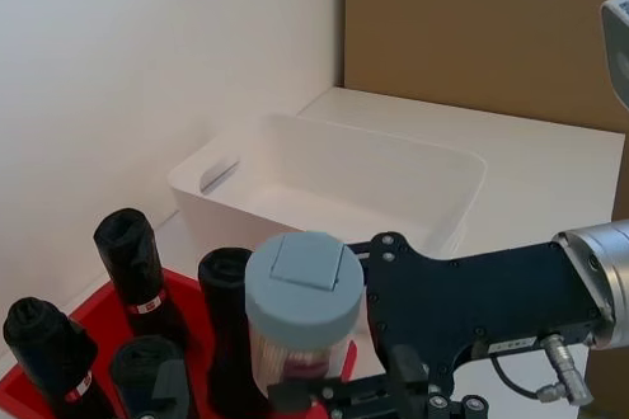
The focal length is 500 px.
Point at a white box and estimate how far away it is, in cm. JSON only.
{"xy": [275, 174], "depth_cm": 68.6}
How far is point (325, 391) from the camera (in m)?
0.219
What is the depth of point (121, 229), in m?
0.398
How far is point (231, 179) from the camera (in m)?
0.642
